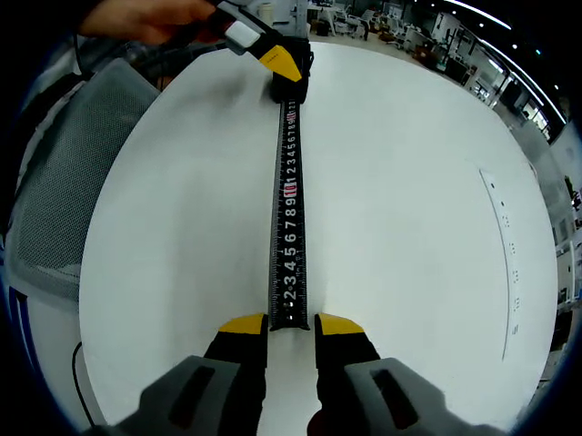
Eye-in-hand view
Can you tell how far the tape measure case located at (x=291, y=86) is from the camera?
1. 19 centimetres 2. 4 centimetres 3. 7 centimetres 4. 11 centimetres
1.
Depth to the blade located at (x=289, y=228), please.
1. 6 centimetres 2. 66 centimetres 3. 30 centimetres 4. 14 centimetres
4.
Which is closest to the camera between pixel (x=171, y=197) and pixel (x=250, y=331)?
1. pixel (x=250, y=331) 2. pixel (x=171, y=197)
1.
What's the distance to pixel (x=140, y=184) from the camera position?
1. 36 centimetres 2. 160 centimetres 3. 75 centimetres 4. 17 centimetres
4.
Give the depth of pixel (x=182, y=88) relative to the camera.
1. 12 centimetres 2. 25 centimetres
2.
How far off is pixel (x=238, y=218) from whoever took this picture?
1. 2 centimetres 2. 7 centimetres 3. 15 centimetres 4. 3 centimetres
3.
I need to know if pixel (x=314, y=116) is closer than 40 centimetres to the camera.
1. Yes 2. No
1.
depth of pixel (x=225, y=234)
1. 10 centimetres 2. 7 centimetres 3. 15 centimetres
3.
